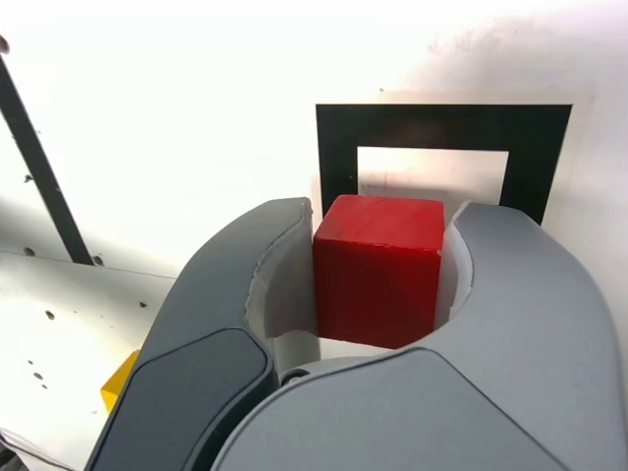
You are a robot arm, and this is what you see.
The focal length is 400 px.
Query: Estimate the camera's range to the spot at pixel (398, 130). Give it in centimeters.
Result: 16.7 cm
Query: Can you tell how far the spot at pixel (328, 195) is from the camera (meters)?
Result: 0.192 m
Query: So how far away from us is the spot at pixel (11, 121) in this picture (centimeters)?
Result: 22.8 cm
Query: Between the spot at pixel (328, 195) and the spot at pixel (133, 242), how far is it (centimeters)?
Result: 13.7 cm
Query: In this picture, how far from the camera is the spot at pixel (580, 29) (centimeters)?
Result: 13.3 cm
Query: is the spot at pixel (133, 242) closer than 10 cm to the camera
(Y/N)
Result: N
